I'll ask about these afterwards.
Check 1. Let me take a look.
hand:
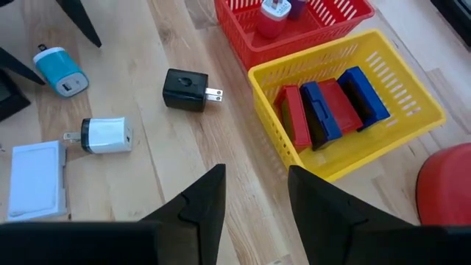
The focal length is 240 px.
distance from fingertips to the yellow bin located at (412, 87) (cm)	20.8
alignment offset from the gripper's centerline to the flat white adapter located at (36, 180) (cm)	17.1 left, 4.6 down
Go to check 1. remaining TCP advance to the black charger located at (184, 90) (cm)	12.3
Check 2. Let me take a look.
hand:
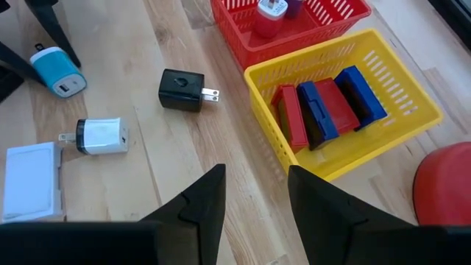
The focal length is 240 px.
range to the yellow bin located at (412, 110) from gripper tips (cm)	20.6
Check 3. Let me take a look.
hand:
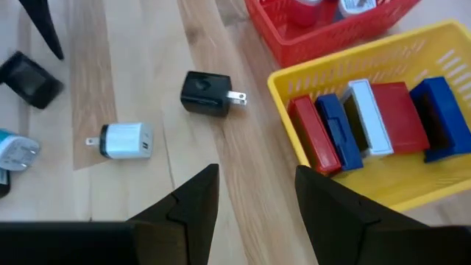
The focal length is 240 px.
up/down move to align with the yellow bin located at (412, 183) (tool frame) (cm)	5.0 down
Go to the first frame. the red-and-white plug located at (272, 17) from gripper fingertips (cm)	21.6
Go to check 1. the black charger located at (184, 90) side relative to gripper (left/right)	left
